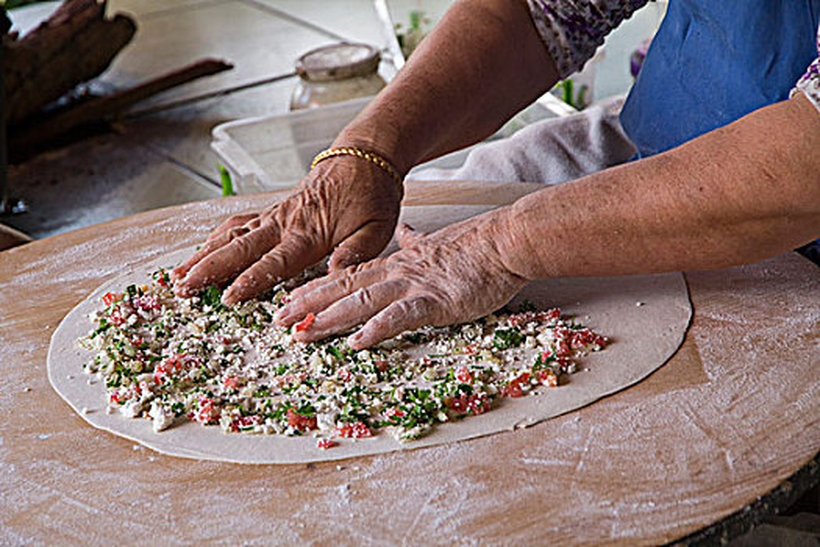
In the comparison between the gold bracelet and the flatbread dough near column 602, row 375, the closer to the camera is the flatbread dough.
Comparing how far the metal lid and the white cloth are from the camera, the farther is the metal lid.
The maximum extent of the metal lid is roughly 92 millimeters.
